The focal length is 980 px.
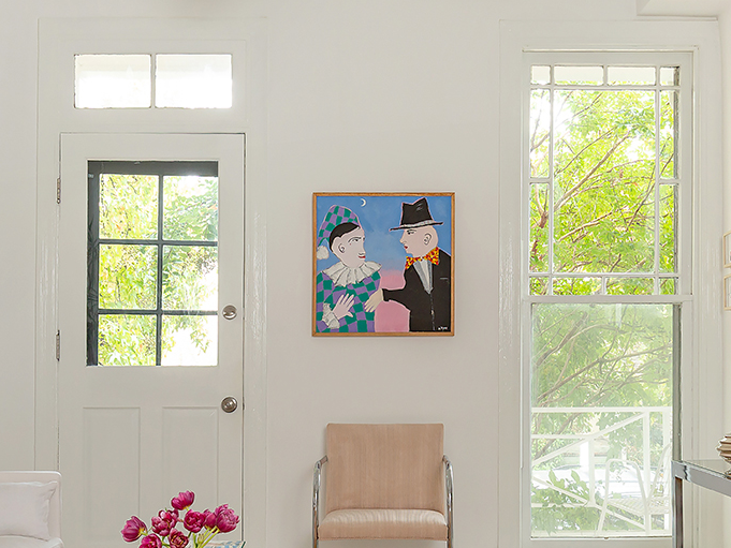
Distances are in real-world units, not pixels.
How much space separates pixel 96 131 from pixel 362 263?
52.8 inches

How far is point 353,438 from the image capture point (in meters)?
4.26

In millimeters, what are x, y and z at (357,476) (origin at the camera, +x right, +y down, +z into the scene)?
(-32, 890, 4228)

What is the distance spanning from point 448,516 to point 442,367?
75 cm

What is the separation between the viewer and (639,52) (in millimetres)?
4569

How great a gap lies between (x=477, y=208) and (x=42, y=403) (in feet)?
6.99

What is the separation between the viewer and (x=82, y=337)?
4397 mm

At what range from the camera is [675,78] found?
181 inches

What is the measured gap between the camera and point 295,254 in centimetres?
442

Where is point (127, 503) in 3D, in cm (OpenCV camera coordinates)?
(-106, 103, 432)

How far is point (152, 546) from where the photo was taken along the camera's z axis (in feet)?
7.92

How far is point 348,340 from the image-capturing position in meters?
4.38

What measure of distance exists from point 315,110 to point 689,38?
174cm

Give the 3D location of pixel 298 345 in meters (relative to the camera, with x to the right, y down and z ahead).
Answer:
(-0.30, 0.33, 4.37)

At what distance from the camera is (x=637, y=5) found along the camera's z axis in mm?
4523

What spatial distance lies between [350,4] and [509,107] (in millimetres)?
852

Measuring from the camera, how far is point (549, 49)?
4.52 m

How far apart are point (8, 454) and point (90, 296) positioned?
2.60 ft
